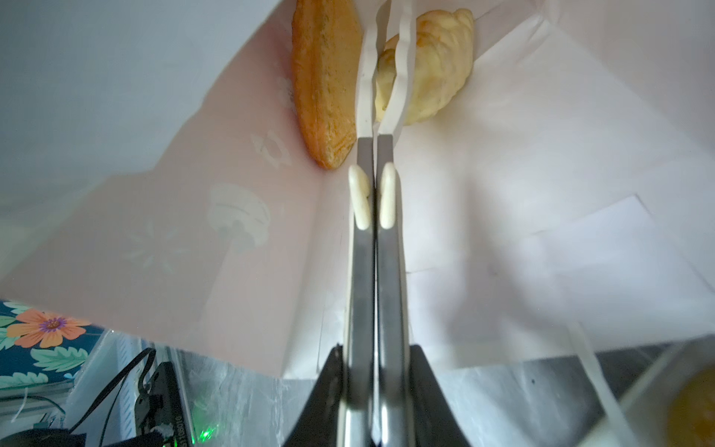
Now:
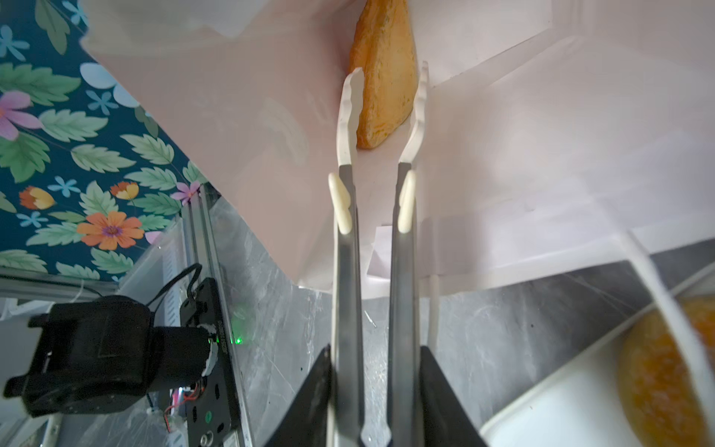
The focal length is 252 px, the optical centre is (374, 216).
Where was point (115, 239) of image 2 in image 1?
[59, 332]
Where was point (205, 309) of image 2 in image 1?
[160, 404]
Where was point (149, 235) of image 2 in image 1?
[101, 318]
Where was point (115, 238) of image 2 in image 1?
[58, 332]
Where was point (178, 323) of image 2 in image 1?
[133, 425]
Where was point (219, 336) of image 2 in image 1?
[178, 438]
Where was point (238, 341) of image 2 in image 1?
[202, 437]
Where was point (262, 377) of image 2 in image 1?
out of view
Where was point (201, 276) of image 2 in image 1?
[156, 362]
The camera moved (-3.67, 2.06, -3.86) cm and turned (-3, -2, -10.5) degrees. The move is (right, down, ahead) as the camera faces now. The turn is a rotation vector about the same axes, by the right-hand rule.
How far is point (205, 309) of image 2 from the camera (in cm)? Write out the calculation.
Same point in image 1: (160, 404)
Lens distortion: small, but non-square pixels can throw off triangulation
Depth by eye ≈ 35.9 cm
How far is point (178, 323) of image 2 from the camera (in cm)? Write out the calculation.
Same point in image 1: (133, 425)
Lens distortion: small, but non-square pixels can throw off triangulation
Depth by eye ≈ 38.7 cm
